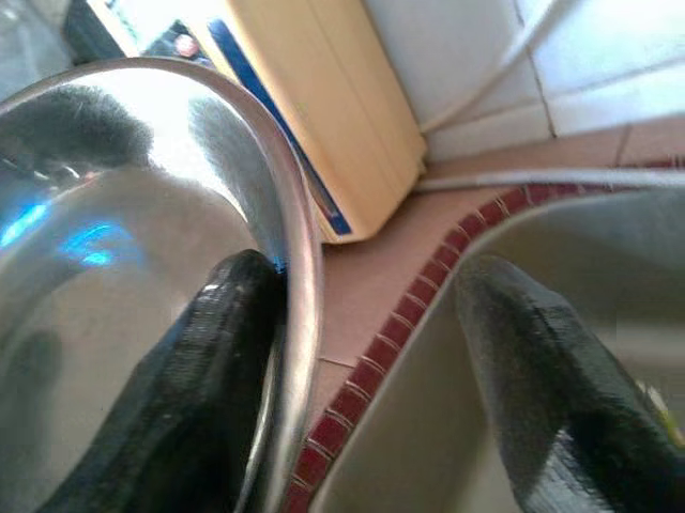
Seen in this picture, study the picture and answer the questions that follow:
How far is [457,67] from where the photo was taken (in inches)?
14.96

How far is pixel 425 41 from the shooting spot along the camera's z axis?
0.38 m

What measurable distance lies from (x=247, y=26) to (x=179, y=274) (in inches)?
8.26

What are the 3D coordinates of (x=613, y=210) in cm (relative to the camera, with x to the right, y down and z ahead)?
(18.5, -2.6, 28.5)

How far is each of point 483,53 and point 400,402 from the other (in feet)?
0.95

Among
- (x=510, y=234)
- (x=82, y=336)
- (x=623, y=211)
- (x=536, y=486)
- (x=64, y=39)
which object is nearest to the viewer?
(x=536, y=486)

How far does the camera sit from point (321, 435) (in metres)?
0.24

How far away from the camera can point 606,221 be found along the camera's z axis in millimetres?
292

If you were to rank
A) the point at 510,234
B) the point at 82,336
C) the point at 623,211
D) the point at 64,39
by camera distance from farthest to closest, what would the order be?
the point at 64,39 → the point at 510,234 → the point at 623,211 → the point at 82,336

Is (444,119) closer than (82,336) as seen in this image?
No

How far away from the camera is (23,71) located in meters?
0.40

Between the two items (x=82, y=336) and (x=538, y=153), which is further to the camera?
(x=538, y=153)

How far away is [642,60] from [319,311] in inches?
13.71

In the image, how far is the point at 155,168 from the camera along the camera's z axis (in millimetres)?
152

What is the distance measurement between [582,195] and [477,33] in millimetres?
162

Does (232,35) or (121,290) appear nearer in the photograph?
(121,290)

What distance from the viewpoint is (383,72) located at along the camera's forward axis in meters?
0.38

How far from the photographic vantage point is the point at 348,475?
0.24m

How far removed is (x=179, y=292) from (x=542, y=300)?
106 mm

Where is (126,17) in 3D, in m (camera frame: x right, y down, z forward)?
(-0.165, -0.180, 0.331)

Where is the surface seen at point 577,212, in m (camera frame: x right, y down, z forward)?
(0.170, -0.026, 0.302)

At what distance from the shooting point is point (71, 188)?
164 mm

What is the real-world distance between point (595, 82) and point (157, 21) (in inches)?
13.16
